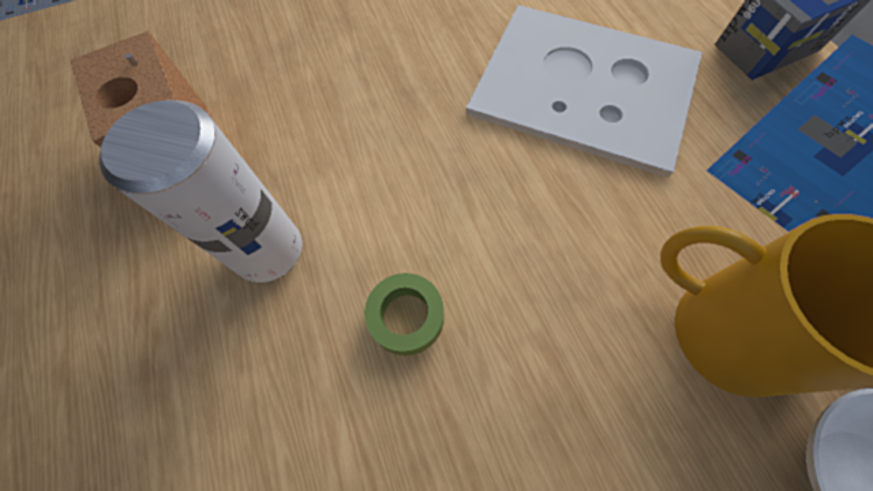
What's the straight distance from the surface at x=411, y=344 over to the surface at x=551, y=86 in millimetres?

252 millimetres.

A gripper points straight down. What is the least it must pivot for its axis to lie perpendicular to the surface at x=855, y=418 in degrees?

53°.

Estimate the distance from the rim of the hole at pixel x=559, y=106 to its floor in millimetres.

6 millimetres.

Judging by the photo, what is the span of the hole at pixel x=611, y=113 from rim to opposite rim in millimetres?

19 millimetres.

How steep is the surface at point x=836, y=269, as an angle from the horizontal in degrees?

90°.

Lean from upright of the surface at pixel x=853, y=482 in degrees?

90°.

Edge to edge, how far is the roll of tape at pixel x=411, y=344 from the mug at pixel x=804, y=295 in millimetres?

141 millimetres.

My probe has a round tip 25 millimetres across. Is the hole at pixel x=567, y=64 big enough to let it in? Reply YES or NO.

YES.

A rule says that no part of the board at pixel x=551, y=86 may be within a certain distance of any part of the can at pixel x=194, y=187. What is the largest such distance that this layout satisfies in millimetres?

172 millimetres.

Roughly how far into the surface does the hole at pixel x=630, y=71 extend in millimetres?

7 millimetres.

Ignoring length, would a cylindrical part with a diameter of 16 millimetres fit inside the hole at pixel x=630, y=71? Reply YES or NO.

YES.

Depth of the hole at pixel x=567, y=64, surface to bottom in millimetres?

4 millimetres.

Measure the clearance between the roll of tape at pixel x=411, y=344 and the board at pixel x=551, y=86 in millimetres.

157 millimetres.

